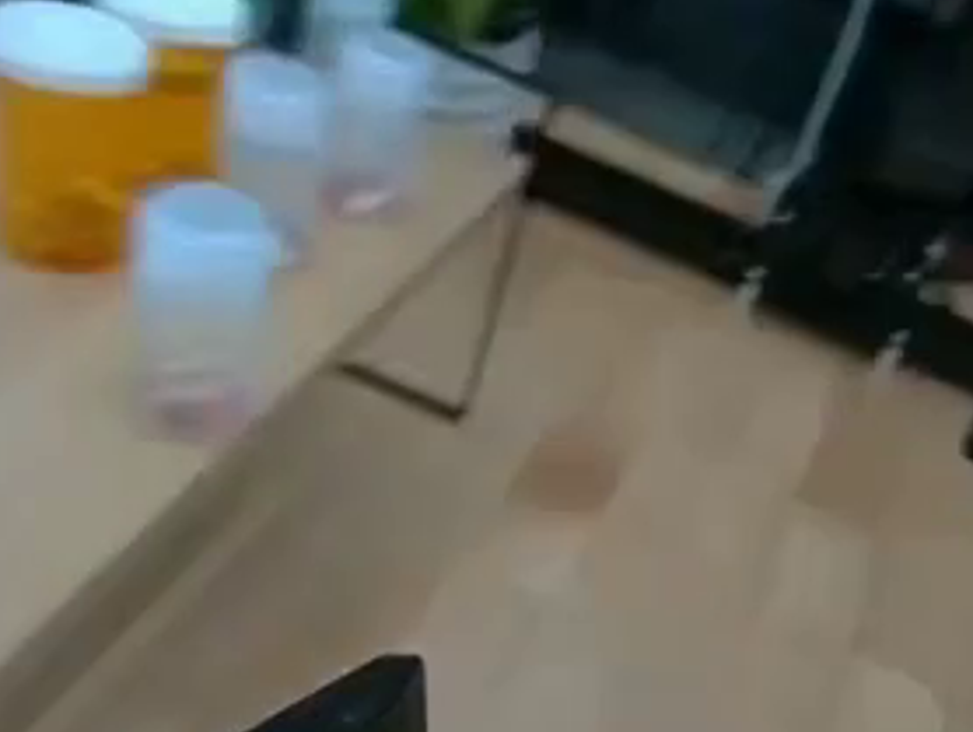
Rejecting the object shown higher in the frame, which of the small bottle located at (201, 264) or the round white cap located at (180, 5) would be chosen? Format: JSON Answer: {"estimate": "the small bottle"}
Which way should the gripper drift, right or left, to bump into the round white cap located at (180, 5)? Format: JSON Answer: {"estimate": "left"}
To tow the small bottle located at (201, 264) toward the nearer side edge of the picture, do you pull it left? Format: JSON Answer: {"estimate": "yes"}
